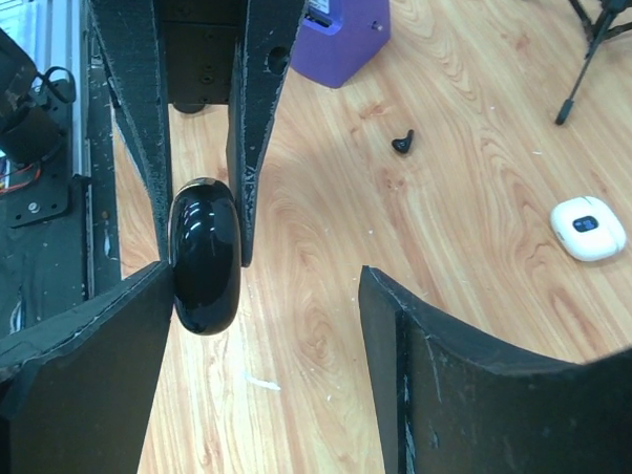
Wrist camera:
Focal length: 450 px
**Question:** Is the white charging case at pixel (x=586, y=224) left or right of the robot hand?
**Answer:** From what I can see, right.

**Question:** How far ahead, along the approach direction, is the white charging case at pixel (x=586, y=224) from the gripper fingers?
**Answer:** Looks like 5.7 inches.

